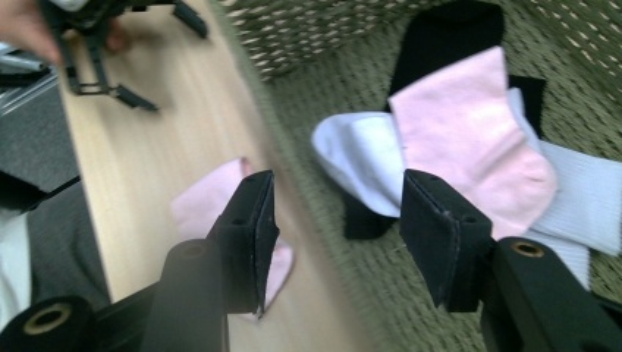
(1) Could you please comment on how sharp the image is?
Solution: The image is somewhat soft and slightly blurry.
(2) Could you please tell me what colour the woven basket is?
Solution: Olive green
(3) Which of the surface at column 481, row 292 and the surface at column 465, row 326 is the camera farther from?
Solution: the surface at column 465, row 326
(4) Find the distance between the pink sock @ column 471, row 140 and the camera. [centimeters]
Solution: approx. 22.9 centimetres
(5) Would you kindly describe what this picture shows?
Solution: A black gripper is held over a woven basket containing pink, black and pale socks, with another pink item lying on a light wooden surface beside it and a hand near a black device in the corner.
